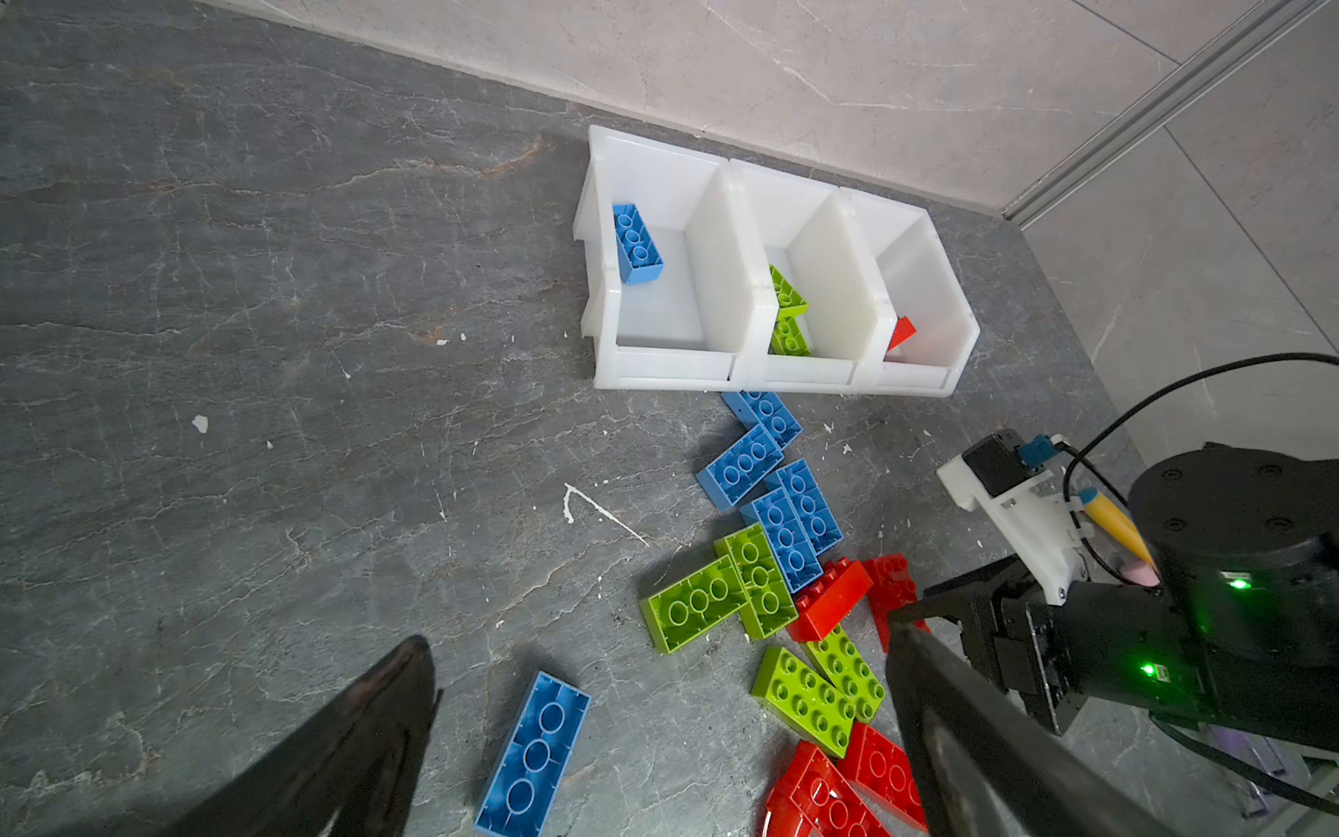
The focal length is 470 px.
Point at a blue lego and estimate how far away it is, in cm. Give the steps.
Position in the image: (639, 257)
Edges: (634, 204), (643, 282)
Apparent size = sqrt((643 - 634)^2 + (282 - 204)^2) = 79 px
True size ≈ 6.8 cm
Distance from the camera = focal length * true size / apparent size = 470 * 6.8 / 79 = 40.5 cm
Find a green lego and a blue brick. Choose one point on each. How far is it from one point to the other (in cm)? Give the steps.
Green lego: pixel (792, 690), depth ≈ 30.0 cm
Blue brick: pixel (532, 762), depth ≈ 23.6 cm
Offset across the image ≈ 14.9 cm
Depth offset = 30.0 - 23.6 = 6.4 cm
Total distance = sqrt(offset across the image^2 + depth offset^2) = sqrt(14.9^2 + 6.4^2) = 16.2 cm
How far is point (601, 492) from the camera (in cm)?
32.4
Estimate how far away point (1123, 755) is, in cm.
40.3
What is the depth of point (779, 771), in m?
0.296
